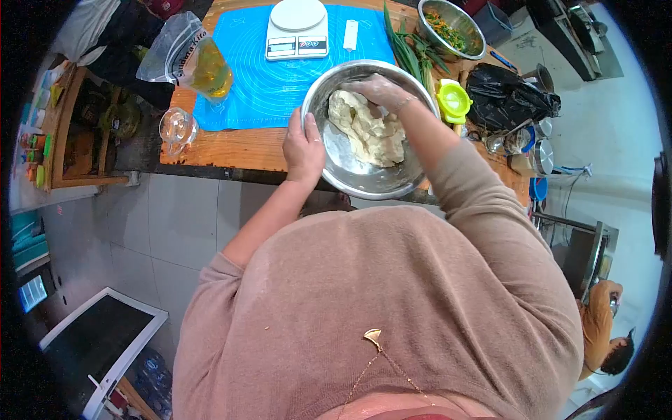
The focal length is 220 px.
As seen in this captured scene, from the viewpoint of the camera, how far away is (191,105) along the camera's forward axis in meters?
0.384

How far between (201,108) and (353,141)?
377mm

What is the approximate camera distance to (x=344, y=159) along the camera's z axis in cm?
47.1

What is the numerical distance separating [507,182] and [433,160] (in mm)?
497

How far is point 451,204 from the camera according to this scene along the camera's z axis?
0.900ft

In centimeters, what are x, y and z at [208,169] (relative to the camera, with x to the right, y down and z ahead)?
(-69.2, -19.0, 97.0)

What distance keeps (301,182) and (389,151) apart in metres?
0.218

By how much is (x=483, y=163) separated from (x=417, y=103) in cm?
14.5

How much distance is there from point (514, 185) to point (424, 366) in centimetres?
71.2

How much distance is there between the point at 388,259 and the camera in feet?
0.688

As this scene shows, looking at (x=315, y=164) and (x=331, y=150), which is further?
(x=331, y=150)

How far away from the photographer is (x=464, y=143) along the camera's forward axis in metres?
0.267

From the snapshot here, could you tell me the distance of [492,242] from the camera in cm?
17.8

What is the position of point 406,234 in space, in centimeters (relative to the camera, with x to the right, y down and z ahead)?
(6.8, 3.0, 21.3)

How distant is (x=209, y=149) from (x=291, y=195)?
27.6cm

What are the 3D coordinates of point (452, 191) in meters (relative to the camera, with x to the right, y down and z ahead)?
(0.155, -0.020, 0.268)

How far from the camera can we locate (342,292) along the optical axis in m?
0.198

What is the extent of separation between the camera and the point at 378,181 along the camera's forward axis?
1.535 ft

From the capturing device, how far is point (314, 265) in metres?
0.208
